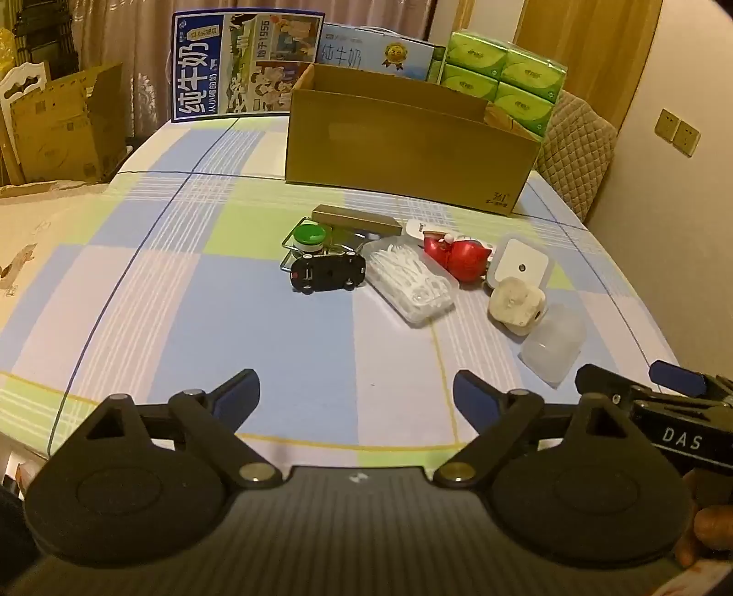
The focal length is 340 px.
[request] how far away is point column 158, row 361 from point column 228, row 26
a: 346 mm
b: 560 mm
[reply] b: 560 mm
[request] what's the real distance point column 286, row 530 to point column 342, row 143
a: 644 mm
b: 409 mm
c: 260 mm
d: 166 mm
[reply] b: 409 mm
[request] I want to know how far point column 228, row 26 is from the camera.
a: 430 mm
b: 844 mm
c: 219 mm
d: 1656 mm
[reply] a: 430 mm
[request] How far does the camera sit from point column 342, row 143?
a: 391 mm
b: 112 mm
c: 209 mm
[reply] a: 391 mm
[request] From where this photo was taken, how far away is point column 158, row 361?
a: 100 mm
b: 472 mm
c: 46 mm
d: 217 mm
[reply] d: 217 mm
[request] Could you work out the distance between point column 388, row 11 and point column 101, row 380?
a: 767 mm
b: 355 mm
c: 1657 mm
d: 165 mm
[reply] c: 1657 mm
[request] Which is farther from the spot the photo was taken from, point column 101, row 380 or point column 388, row 11?
a: point column 101, row 380
b: point column 388, row 11
[reply] b: point column 388, row 11
[request] Less than 18 mm between the lens and point column 286, row 530?
a: Yes
b: No
[reply] b: No
